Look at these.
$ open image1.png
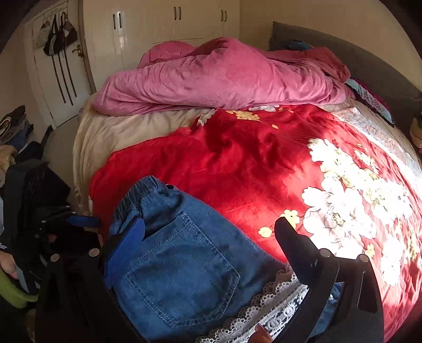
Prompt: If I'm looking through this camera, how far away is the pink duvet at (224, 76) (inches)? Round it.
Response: approx. 14 inches

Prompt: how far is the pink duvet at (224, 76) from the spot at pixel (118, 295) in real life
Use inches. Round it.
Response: approx. 18 inches

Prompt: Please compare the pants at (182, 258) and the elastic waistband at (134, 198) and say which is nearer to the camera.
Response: the pants

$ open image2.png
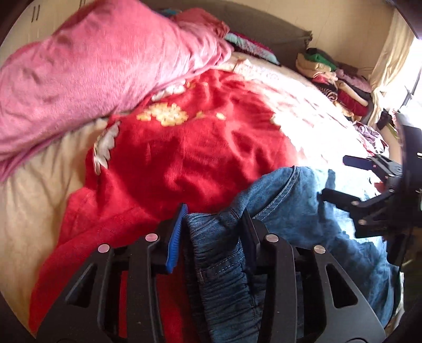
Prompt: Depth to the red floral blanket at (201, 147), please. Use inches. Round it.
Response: approx. 6 inches

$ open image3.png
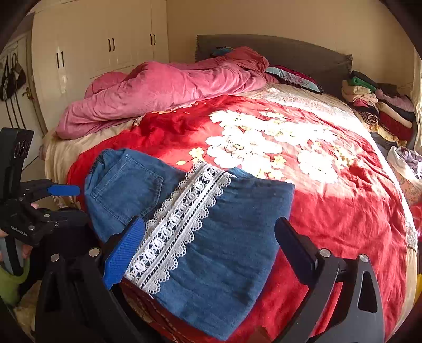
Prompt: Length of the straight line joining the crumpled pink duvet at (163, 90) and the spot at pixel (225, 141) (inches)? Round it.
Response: approx. 14 inches

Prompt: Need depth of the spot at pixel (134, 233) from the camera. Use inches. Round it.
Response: approx. 4 inches

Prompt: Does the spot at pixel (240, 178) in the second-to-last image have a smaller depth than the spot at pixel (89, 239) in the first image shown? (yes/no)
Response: yes

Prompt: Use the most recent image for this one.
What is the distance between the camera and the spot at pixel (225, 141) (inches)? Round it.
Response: approx. 15 inches

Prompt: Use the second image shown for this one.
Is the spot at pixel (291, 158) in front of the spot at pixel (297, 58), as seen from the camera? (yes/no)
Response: yes

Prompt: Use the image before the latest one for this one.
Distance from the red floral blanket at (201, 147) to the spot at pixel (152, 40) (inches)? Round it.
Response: approx. 8 inches

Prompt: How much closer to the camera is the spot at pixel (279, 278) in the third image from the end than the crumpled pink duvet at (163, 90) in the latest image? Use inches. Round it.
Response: 16 inches

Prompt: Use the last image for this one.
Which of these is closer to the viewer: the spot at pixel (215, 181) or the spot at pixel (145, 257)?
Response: the spot at pixel (145, 257)

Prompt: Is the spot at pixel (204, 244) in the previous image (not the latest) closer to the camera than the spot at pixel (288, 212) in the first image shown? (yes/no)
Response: yes

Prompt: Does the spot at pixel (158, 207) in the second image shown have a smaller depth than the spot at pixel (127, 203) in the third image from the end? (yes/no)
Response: yes

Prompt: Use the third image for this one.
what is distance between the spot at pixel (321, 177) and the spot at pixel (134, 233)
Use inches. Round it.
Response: approx. 14 inches

